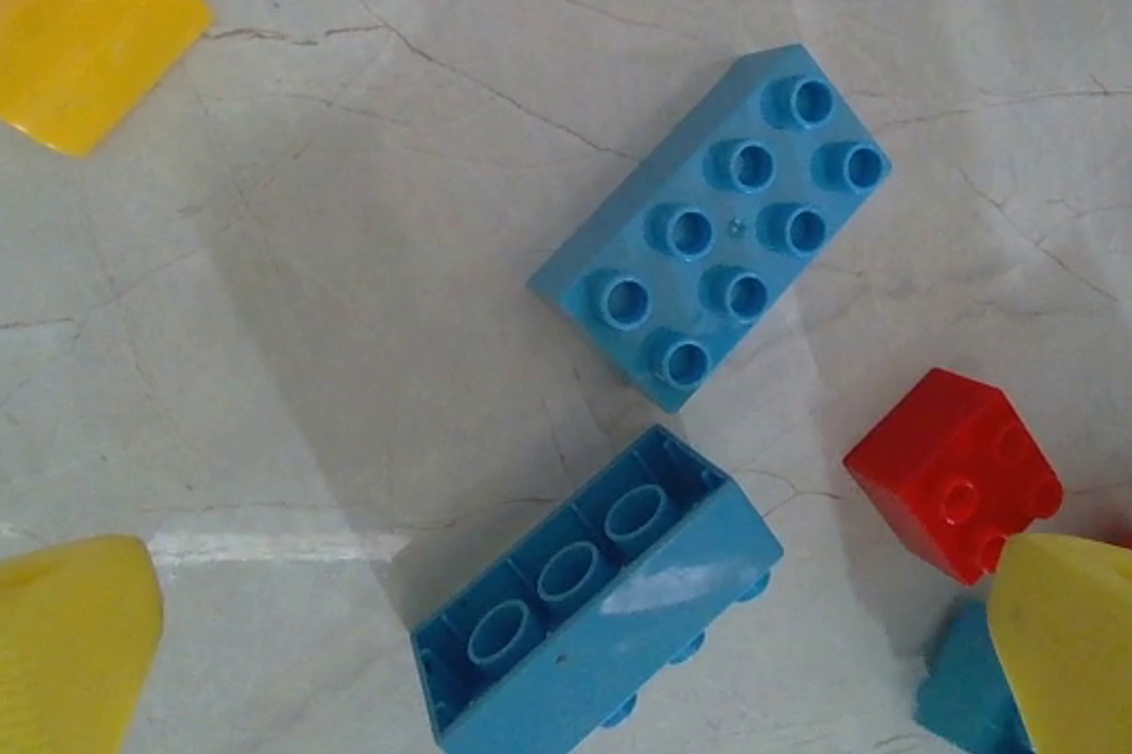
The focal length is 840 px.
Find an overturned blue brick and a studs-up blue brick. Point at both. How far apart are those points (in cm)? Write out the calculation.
Overturned blue brick: pixel (597, 623), depth ≈ 13.5 cm
Studs-up blue brick: pixel (718, 224), depth ≈ 14.8 cm
Difference in the image plane ≈ 6.9 cm
Depth difference = 14.8 − 13.5 = 1.3 cm
Distance = √(difference in the image plane² + depth difference²) = √(6.9² + 1.3²) = 7.0 cm
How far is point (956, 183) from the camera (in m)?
0.185
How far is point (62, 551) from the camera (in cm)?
8.4
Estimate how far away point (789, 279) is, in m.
0.152
